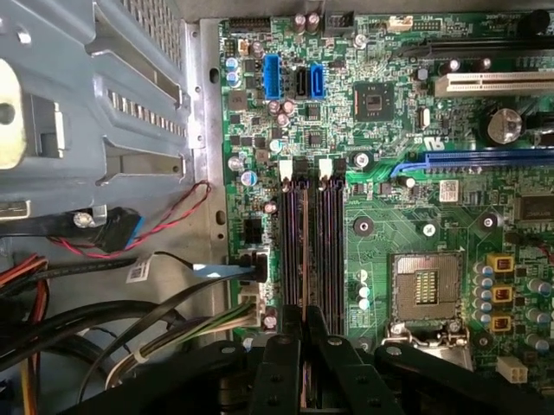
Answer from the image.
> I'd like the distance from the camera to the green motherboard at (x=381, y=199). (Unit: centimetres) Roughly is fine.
Somewhere near 20 centimetres.
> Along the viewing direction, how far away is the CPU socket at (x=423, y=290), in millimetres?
About 206 millimetres.
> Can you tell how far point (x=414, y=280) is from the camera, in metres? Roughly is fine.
Close to 0.20 metres.
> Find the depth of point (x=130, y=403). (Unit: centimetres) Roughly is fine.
Roughly 8 centimetres from the viewpoint.
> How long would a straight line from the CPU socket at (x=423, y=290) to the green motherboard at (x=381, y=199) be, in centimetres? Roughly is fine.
Roughly 6 centimetres in a straight line.
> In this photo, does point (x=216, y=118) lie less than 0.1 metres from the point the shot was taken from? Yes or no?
no
